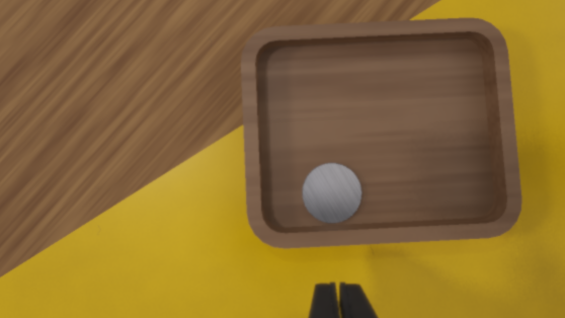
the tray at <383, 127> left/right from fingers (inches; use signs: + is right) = 0.9
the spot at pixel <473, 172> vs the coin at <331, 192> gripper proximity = coin at <331, 192>
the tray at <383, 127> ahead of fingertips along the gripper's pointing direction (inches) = 2.5
